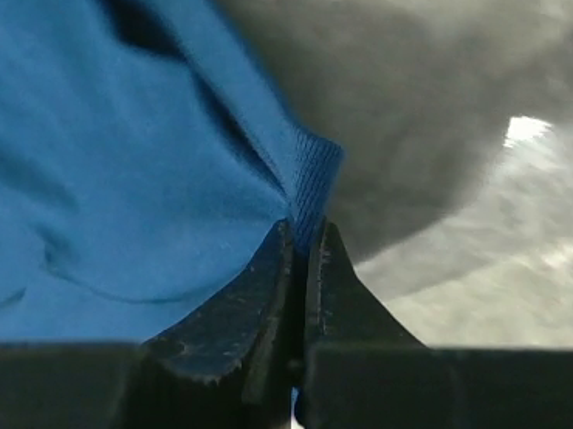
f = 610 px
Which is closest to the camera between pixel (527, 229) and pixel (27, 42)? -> pixel (527, 229)
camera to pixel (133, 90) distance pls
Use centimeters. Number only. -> 19.9
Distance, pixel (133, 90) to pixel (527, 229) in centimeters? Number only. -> 12.8
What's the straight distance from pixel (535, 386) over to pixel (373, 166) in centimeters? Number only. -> 14.5
